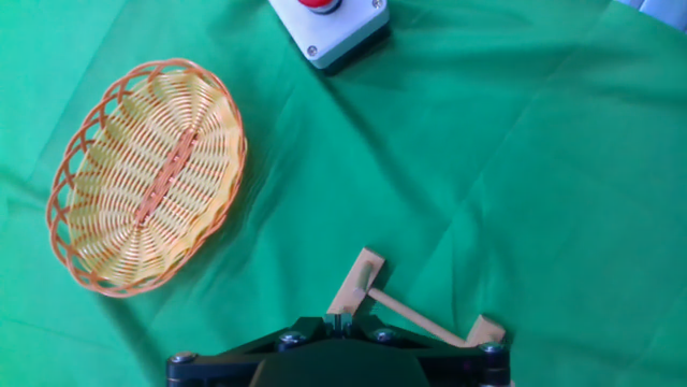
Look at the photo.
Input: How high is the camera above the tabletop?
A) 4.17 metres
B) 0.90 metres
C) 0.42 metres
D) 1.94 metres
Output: C)
